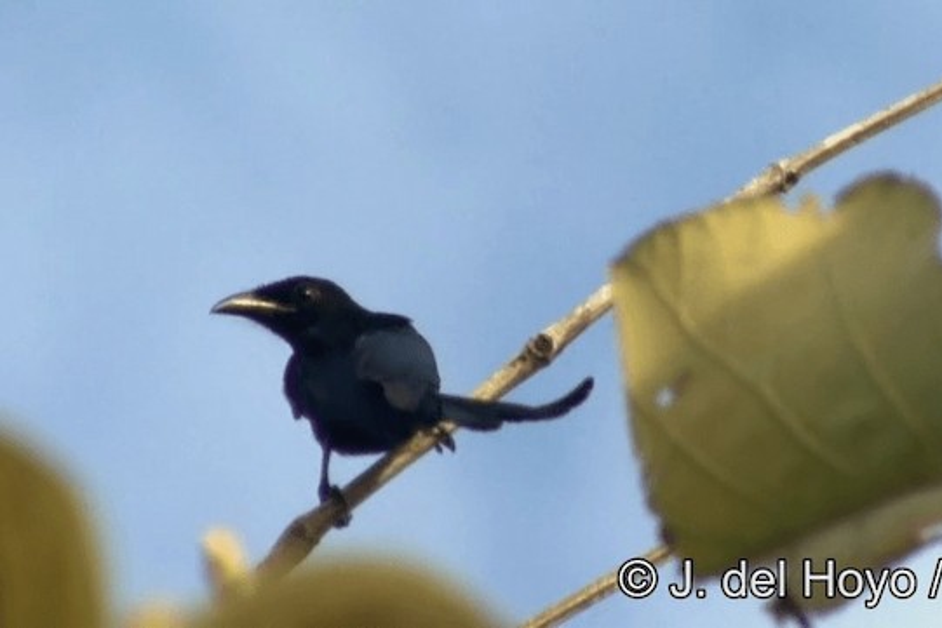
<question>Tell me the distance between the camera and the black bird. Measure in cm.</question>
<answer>133.5 centimetres.</answer>
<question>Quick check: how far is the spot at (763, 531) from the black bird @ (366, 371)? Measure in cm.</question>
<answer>78.7 centimetres.</answer>
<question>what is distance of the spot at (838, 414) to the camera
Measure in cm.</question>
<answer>55.8 centimetres.</answer>
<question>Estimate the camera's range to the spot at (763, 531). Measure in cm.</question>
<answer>56.1 centimetres.</answer>
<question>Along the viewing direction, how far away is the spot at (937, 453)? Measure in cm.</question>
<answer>56.2 centimetres.</answer>
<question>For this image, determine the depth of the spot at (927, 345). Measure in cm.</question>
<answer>56.0 centimetres.</answer>
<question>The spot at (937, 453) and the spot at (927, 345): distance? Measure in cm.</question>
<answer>2.4 centimetres.</answer>
